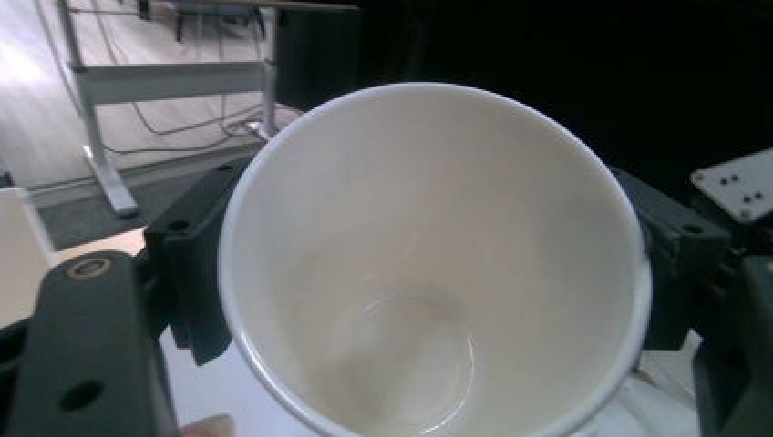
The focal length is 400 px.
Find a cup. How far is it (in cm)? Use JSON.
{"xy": [429, 264], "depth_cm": 13.2}
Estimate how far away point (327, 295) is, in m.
0.118
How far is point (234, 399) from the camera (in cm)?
30.7
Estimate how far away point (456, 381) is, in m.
0.121
